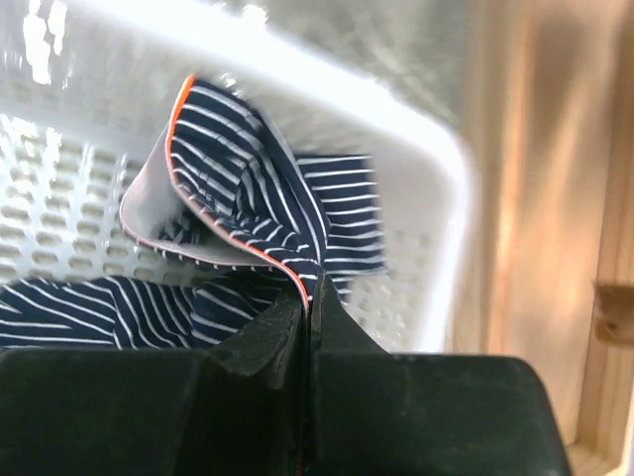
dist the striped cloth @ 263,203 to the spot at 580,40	38.0 cm
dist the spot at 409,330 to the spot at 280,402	14.9 cm
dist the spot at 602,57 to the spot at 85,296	49.1 cm
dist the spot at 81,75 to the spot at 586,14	43.2 cm
